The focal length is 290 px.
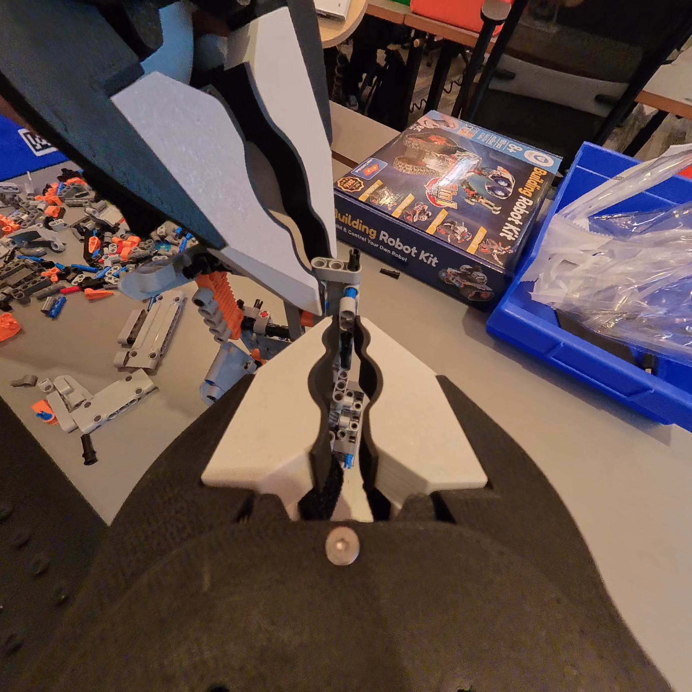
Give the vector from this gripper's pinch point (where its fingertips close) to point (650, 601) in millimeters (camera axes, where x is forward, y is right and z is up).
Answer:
(54, 217, -197)

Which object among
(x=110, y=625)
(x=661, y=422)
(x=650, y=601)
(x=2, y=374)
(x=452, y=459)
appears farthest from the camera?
(x=661, y=422)

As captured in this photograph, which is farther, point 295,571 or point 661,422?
point 661,422

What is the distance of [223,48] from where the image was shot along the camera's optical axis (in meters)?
0.093

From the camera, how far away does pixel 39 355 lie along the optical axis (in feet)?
0.836

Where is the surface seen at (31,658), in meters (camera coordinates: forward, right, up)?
(0.150, -0.162, -0.161)

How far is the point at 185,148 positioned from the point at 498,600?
119 mm

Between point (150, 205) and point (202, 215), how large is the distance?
0.043ft

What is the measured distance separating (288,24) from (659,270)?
1.212ft

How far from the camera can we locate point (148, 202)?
0.251 feet

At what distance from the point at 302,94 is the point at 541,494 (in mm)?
138

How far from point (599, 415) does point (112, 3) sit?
0.395m

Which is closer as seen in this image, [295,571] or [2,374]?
[295,571]

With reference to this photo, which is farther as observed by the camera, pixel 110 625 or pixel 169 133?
pixel 169 133

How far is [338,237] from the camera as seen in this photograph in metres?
0.373

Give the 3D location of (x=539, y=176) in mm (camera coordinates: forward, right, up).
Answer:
(405, 270, 237)

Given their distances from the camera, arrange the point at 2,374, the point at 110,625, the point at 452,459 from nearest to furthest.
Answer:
the point at 110,625 < the point at 452,459 < the point at 2,374

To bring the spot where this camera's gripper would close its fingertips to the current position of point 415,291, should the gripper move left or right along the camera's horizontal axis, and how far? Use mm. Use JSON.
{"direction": "right", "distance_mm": 82}

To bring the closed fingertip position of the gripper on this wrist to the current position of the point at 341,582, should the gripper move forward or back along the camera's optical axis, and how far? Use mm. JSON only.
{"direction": "back", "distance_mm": 107}

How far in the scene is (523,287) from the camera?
14.06 inches

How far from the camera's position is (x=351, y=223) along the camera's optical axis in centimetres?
34.5

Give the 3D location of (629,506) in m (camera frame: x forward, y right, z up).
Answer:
(0.240, 0.235, -0.132)

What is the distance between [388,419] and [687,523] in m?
0.335

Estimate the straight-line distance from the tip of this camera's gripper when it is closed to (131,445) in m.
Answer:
0.204

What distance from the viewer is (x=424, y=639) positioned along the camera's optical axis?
4.0 centimetres

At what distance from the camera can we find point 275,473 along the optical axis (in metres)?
0.065

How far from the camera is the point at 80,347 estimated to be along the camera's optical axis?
10.34 inches
